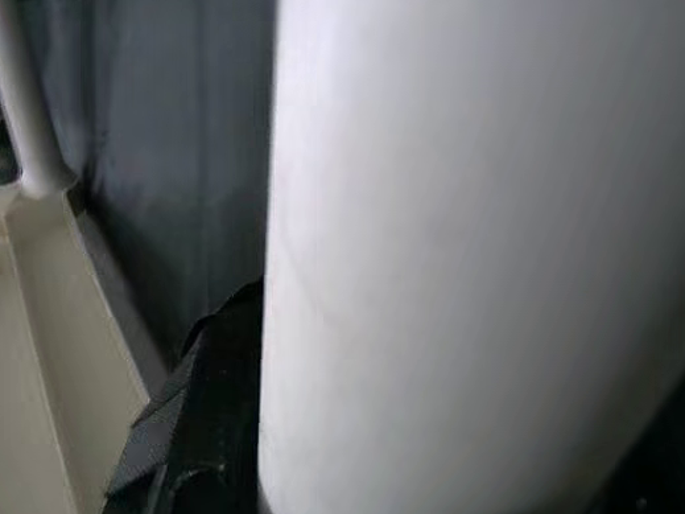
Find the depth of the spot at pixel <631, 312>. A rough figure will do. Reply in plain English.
About 2 in from the camera.
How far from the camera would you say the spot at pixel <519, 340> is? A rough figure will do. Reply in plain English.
Its depth is about 2 in.
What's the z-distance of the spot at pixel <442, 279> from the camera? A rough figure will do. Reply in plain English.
Around 2 in.
